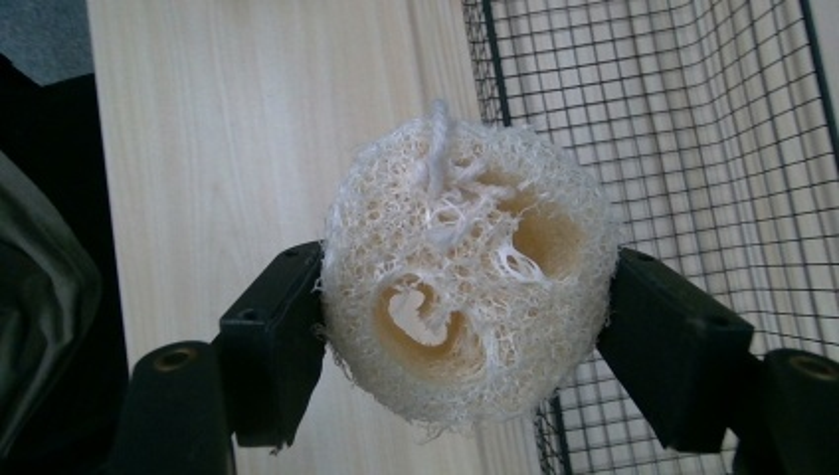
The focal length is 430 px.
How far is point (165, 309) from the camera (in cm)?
26.9
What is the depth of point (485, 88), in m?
0.276
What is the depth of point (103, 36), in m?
0.284
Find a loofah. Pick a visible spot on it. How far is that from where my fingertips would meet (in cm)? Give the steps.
Where the fingertips would meet: at (452, 262), depth: about 11.2 cm
Loofah: at (469, 246), depth: about 6.7 cm
Forward = object depth - fingertip depth = 6.7 - 11.2 = -4.5 cm
Right of the fingertips: about -0.1 cm
Down from the fingertips: about -0.5 cm
Straight-line distance = sqrt(forward^2 + right^2 + down^2) = sqrt((-4.5)^2 + (-0.1)^2 + (-0.5)^2) = 4.5 cm
